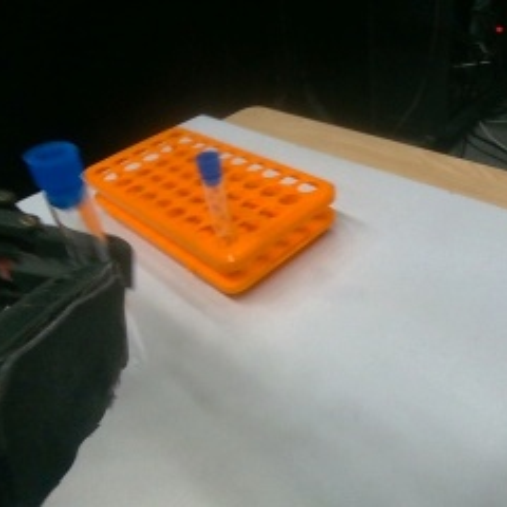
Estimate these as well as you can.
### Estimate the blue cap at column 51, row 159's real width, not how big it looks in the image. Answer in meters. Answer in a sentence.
I'd estimate 0.016 meters.

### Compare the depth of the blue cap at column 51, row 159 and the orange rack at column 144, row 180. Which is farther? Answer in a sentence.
The orange rack is further away.

